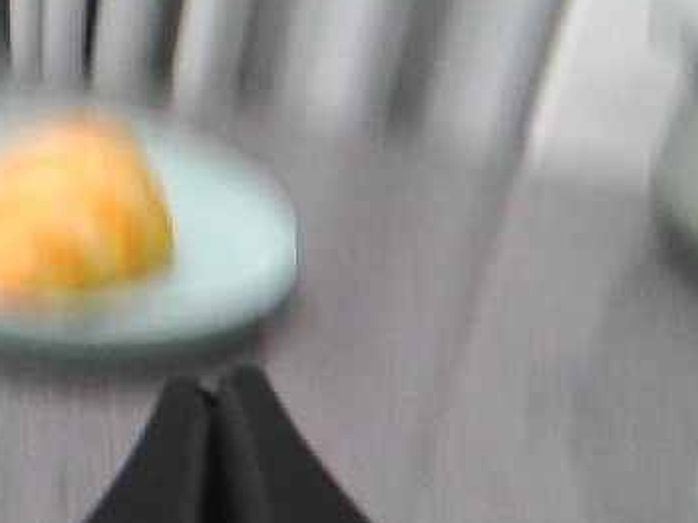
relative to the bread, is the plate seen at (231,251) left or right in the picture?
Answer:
right
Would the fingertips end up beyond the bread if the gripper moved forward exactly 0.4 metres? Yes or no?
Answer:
Yes
